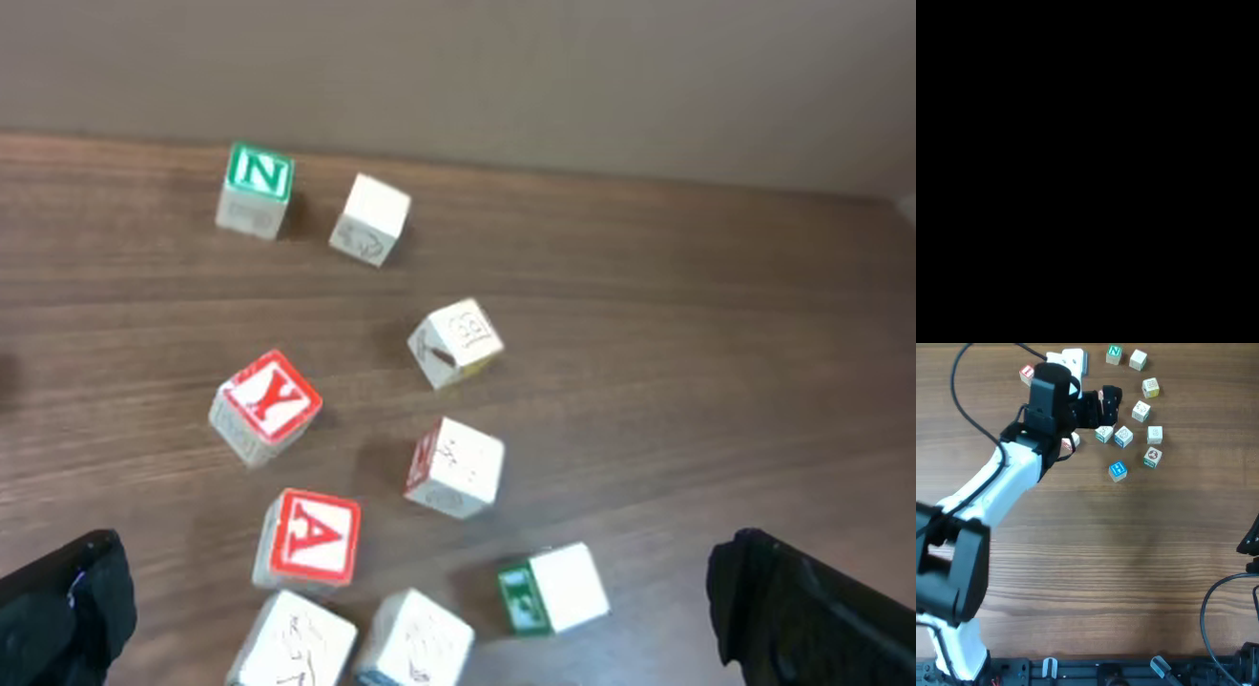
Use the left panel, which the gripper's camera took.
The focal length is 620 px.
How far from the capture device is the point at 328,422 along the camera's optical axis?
275 mm

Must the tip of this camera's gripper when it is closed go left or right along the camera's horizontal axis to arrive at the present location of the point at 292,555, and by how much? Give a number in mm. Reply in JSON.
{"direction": "left", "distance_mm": 52}

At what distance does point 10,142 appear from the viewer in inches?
10.70

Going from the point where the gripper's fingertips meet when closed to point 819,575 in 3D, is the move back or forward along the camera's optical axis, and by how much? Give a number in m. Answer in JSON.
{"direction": "back", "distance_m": 0.018}

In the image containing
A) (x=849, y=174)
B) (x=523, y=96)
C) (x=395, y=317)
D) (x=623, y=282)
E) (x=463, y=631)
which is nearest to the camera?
(x=463, y=631)

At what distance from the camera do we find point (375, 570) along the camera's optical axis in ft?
0.83

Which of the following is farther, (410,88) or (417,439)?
(410,88)

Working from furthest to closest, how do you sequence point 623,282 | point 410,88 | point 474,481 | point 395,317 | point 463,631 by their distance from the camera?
point 623,282
point 410,88
point 395,317
point 474,481
point 463,631

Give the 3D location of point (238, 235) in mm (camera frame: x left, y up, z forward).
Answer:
(109, 53, 303)

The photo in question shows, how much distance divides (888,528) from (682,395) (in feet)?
0.57

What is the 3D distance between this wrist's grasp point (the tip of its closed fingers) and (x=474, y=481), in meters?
0.17

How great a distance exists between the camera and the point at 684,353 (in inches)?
16.38

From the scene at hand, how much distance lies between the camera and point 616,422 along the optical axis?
0.36 metres

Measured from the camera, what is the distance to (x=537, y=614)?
0.831ft

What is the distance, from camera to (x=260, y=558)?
22.5 centimetres

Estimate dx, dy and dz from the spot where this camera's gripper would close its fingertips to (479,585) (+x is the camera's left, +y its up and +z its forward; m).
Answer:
(-0.014, -0.072, 0.176)

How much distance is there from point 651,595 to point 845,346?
32.8 centimetres

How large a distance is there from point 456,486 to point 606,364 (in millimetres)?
156

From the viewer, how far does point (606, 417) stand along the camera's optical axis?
35.5 cm

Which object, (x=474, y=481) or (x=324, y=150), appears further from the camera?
(x=324, y=150)

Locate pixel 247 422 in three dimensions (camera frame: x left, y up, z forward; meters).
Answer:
(0.079, -0.030, 0.229)

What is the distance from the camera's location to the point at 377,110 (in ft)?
1.15

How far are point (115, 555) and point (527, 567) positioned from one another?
19.5 centimetres

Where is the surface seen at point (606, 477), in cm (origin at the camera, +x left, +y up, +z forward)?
(-7.8, -7.2, 33.3)

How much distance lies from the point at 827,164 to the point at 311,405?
22.58 inches

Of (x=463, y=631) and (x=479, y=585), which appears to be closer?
(x=463, y=631)

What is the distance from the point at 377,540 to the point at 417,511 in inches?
0.92
